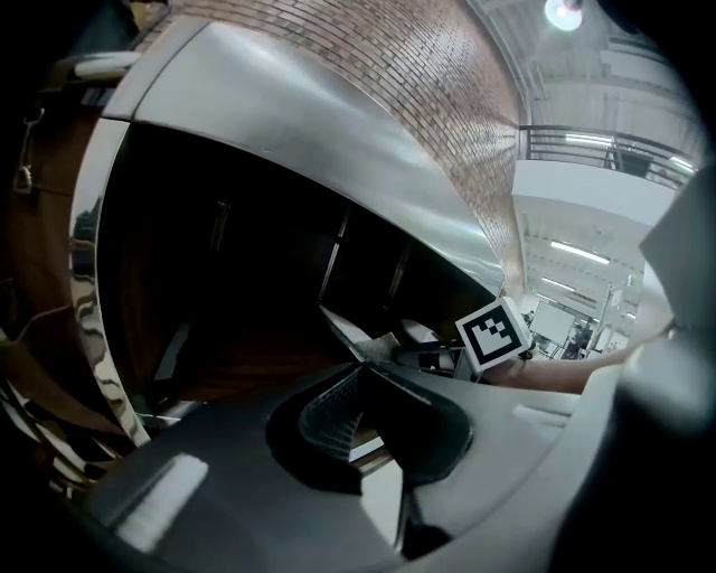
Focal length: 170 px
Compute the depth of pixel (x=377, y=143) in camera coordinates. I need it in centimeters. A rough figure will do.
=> 10cm.
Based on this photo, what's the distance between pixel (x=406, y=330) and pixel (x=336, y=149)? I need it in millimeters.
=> 547mm.
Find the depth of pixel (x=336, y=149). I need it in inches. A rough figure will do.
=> 3in.
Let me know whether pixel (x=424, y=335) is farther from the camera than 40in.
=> No.
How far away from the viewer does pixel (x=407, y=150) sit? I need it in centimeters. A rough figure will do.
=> 11cm.
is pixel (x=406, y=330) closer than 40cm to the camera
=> No.
